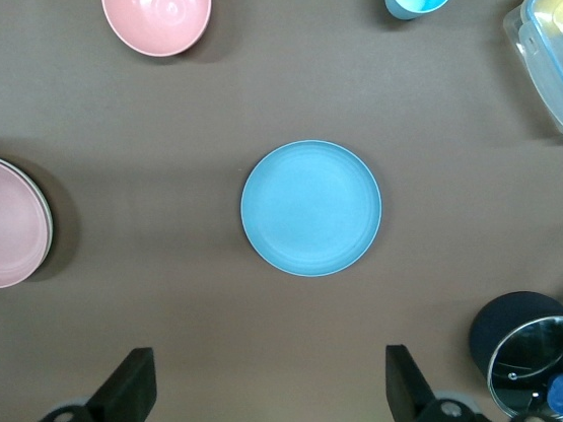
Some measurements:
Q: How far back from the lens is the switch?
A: can't see any switch
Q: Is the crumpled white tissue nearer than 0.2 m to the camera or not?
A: no crumpled white tissue visible
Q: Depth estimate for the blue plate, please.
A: 0.572 m
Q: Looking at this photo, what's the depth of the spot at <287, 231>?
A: 0.582 m
